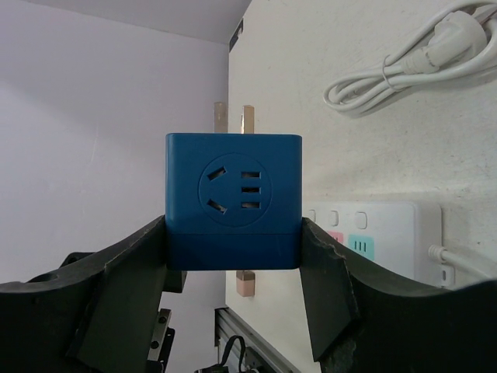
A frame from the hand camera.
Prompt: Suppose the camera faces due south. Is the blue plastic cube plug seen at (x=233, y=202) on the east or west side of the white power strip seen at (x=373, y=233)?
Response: East

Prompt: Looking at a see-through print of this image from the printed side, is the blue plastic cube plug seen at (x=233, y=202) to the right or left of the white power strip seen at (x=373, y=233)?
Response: Left

